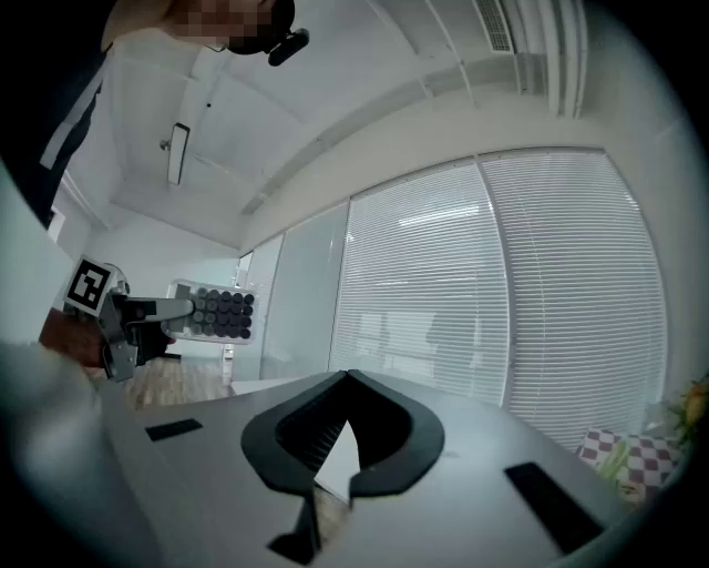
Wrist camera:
Can you tell me whether pixel 384,251 or pixel 397,365 is closer to the camera?

pixel 397,365

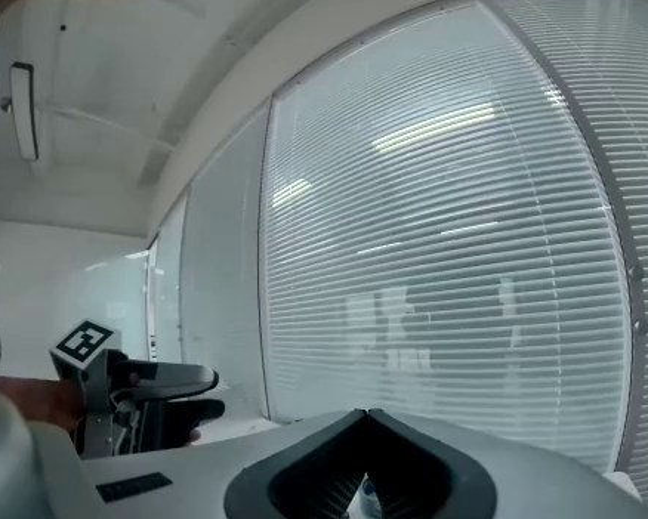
Can you tell me whether pixel 178,345 or pixel 531,425 is closer to the camera?

pixel 531,425

